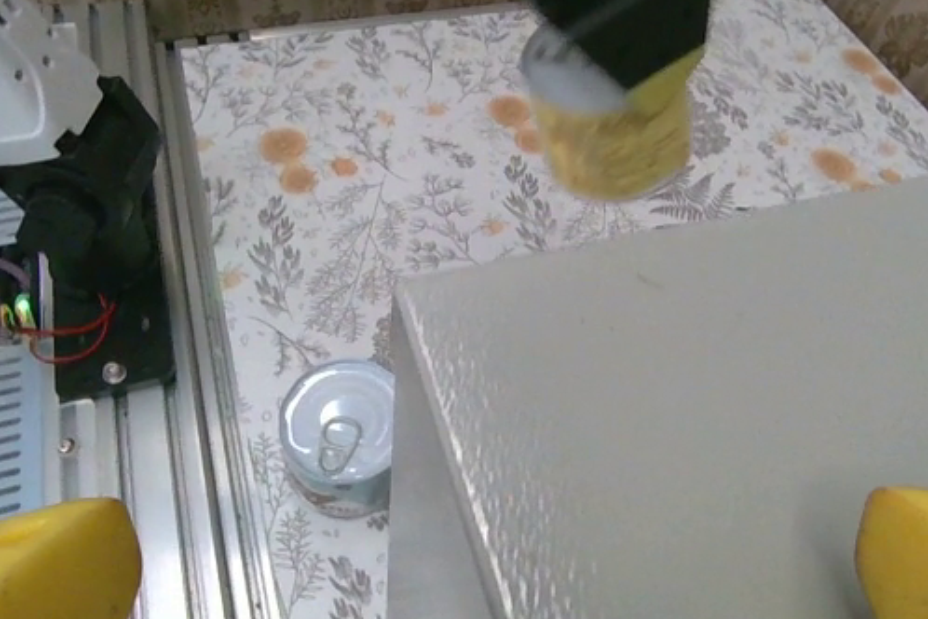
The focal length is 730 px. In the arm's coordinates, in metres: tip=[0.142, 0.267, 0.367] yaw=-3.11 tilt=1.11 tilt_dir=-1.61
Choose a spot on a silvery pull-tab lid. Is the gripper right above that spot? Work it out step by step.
Silvery pull-tab lid: at (561, 75)
Going straight down, the gripper lands at: (495, 538)
Gap right in the image ≈ 0.039 m
Gap up in the image ≈ 0.197 m
Image right, in the arm's axes = (cos(yaw), sin(yaw)) = (cos(-3.11), sin(-3.11)) = (-1.000, -0.032)
Image up, in the arm's axes = (-sin(yaw), cos(yaw)) = (0.032, -1.000)
Move = gap right × image right + gap up × image up = 0.039 × (-1.000, -0.032) + 0.197 × (0.032, -1.000) = (-0.033, -0.198) m
New position = tip + move = (0.142, 0.267) + (-0.033, -0.198) = (0.109, 0.069) m
Length of the move = √((-0.033)² + (-0.198)²) = 0.201 m
Lined up (within 0.02 m)? 0.201 ≥ 0.02, so no
